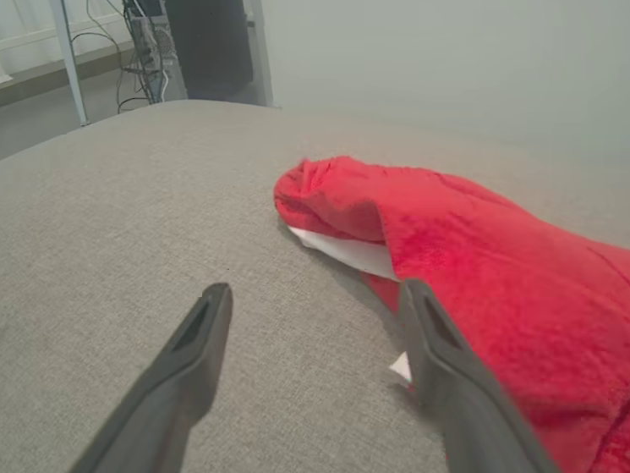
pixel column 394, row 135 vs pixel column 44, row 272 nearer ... pixel column 44, row 272
